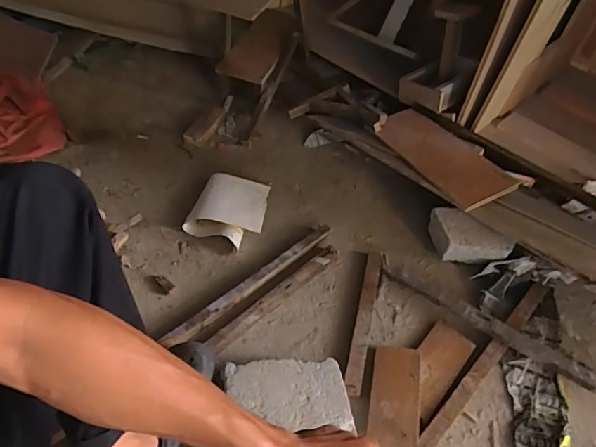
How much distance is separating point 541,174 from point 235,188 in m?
0.814

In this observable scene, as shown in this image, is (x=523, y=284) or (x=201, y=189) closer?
(x=523, y=284)

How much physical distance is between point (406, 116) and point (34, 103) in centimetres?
104.7

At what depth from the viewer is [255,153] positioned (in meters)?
1.256

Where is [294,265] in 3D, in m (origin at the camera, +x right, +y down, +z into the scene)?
(-0.009, 0.093, 0.980)

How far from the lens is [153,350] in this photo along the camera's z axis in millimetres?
344

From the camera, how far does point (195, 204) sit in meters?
1.051

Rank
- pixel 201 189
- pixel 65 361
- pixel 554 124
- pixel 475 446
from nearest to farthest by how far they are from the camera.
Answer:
pixel 65 361
pixel 475 446
pixel 201 189
pixel 554 124

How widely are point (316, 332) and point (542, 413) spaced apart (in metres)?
0.442

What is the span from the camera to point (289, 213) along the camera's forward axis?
3.722ft

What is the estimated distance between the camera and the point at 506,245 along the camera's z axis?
1.006 m

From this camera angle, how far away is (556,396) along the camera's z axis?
2.764 feet

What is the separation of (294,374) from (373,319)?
0.233 metres

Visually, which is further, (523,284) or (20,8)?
(20,8)

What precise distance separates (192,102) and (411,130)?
65.9cm

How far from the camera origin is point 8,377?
0.309m

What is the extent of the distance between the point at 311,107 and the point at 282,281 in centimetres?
61.7

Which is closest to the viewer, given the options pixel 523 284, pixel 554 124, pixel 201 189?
pixel 523 284

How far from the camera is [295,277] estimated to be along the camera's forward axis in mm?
947

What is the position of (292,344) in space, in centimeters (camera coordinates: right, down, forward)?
(-1.0, 24.0, 87.5)

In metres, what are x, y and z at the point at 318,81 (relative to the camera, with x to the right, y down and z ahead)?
(0.076, -0.517, 1.615)

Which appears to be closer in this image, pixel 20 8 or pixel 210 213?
pixel 210 213

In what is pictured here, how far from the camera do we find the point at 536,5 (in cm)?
108.1
